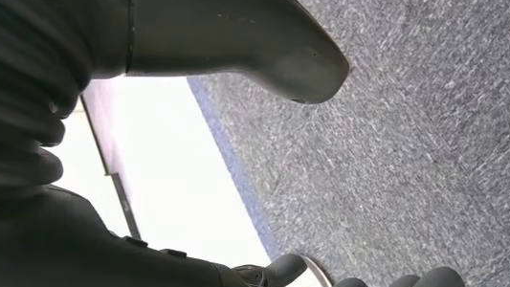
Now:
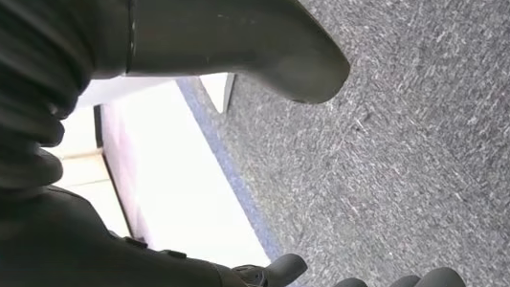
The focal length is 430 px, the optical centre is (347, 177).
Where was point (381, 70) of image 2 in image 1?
[367, 24]
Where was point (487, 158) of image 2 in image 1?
[460, 122]
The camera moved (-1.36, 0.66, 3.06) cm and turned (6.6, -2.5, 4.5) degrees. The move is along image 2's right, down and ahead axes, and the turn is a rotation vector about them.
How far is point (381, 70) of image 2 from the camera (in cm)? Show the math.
In image 1: (367, 24)
Lens distortion: small
Corrected for the turn = (367, 24) rotated by (-6.6, 2.5, -4.5) degrees = (375, 76)
Disparity in x = 375 - 381 = -6 px, too small to triangulate
Depth ≈ 105.7 cm
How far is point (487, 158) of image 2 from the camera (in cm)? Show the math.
In image 1: (460, 122)
Lens distortion: small
Corrected for the turn = (460, 122) rotated by (-6.6, 2.5, -4.5) degrees = (476, 162)
Disparity in x = 476 - 487 = -11 px
Pixels from centre = 476 - 347 = 129 px
Depth = (focal length * move right - pixels from centre * move ahead) / disparity = (430 * (-1.36) - 129 * 3.06) / (-11) = (-584.8 - 394.74) / (-11) = -979.54 / (-11) = 89.0 cm
